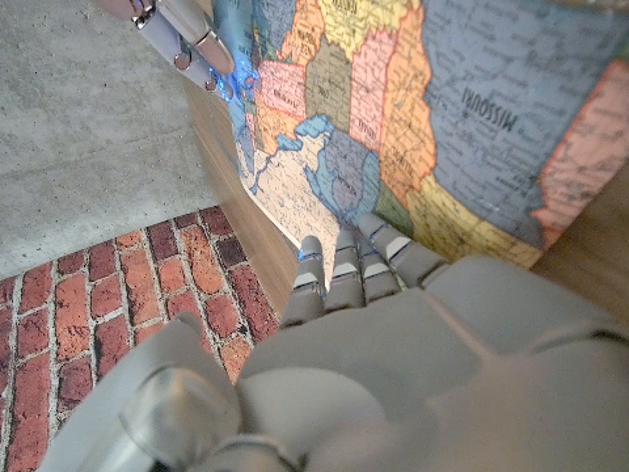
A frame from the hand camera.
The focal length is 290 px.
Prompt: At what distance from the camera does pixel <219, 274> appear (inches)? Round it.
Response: about 26 in

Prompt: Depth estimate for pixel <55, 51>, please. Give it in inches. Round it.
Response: about 20 in

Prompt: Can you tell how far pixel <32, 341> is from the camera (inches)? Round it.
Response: about 21 in

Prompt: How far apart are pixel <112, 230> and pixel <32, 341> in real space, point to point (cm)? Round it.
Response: about 29 cm

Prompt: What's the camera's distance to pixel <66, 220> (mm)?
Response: about 680 mm

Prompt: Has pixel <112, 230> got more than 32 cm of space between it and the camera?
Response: yes

